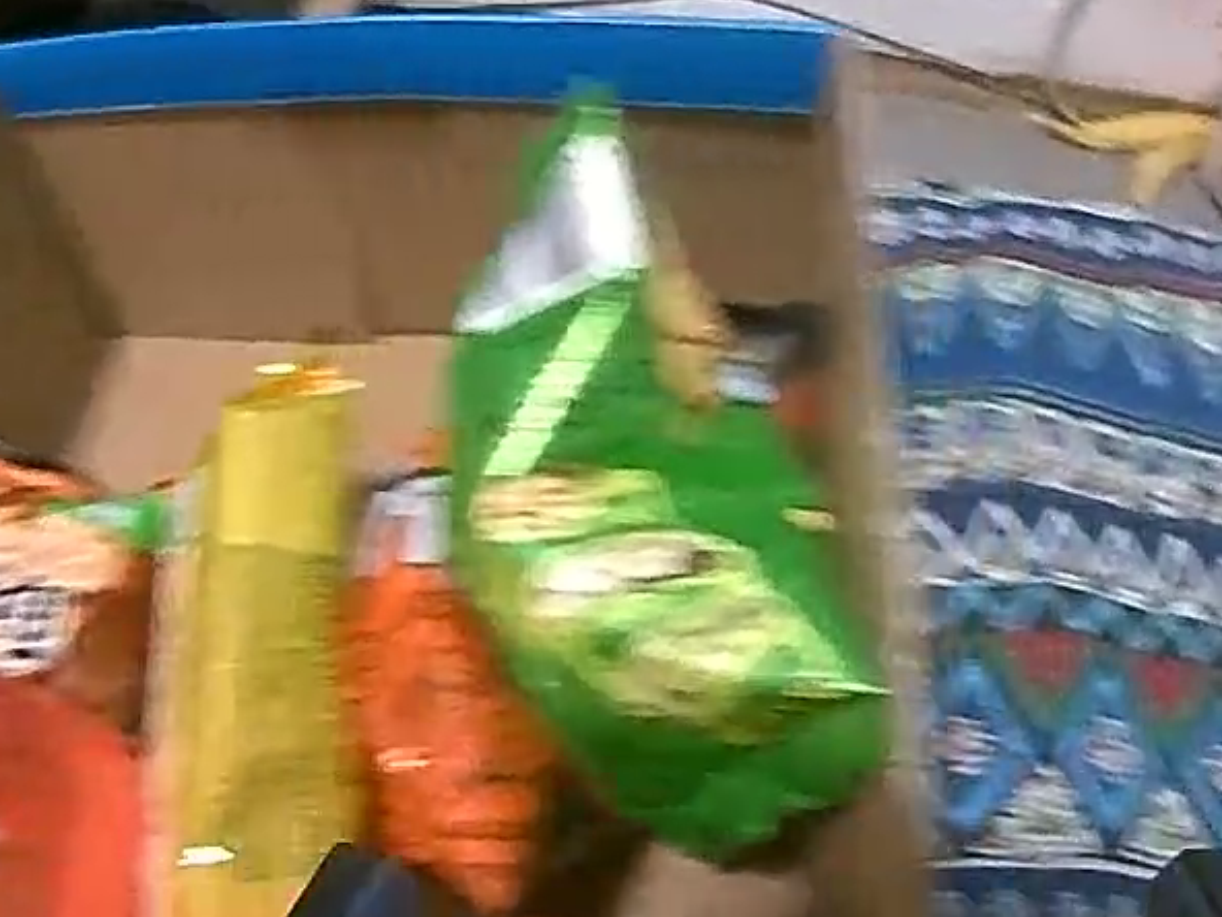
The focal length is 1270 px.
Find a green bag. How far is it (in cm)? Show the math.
Position in the image: (638, 529)
Edge pixels: (489, 259), (791, 819)
Size in the image = √((791 − 489)² + (819 − 259)²) = 636 px
Physical size ≈ 11.1 cm
Distance from the camera = focal length × physical size ÷ size in the image = 1270 × 11.1 ÷ 636 = 22.2 cm
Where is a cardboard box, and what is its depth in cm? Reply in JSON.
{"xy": [122, 222], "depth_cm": 31.0}
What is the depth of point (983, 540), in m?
0.311
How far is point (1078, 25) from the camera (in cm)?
90.7
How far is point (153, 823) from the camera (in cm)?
20.2
